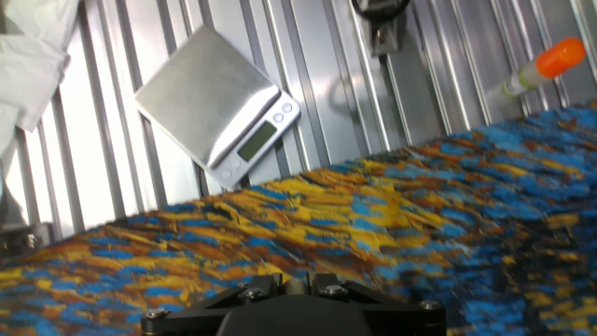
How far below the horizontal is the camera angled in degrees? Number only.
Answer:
84
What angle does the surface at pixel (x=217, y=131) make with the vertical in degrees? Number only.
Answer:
88
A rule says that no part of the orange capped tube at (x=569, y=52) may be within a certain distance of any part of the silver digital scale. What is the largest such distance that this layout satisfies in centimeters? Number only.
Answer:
18.2
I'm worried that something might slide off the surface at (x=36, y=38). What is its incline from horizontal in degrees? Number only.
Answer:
4
